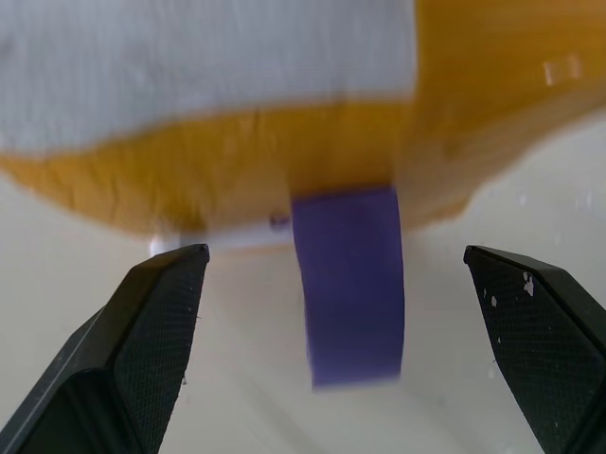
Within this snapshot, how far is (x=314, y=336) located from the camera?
89 mm

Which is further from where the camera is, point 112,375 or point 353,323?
point 353,323

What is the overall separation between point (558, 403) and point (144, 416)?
75 millimetres

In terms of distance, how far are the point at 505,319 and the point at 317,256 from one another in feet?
0.150

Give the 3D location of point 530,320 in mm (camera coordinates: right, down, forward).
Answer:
(47, 19, 77)

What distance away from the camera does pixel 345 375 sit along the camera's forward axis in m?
0.093

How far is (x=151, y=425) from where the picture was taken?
0.068 m

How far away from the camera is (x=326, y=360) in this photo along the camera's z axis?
0.092 m

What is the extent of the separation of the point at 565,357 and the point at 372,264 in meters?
0.041

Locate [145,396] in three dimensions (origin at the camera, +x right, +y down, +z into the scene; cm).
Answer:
(-2.8, 3.0, 6.6)

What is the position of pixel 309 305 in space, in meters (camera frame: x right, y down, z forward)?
(0.002, 0.018, 0.087)

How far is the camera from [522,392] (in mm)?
79

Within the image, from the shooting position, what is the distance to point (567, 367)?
0.066 meters

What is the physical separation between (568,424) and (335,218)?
0.191 feet

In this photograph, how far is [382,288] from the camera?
0.091 metres

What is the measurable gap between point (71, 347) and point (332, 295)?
0.052 metres

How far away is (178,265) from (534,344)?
0.077m

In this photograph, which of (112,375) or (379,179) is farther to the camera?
(379,179)

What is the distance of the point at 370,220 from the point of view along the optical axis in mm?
87

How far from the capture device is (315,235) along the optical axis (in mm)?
89
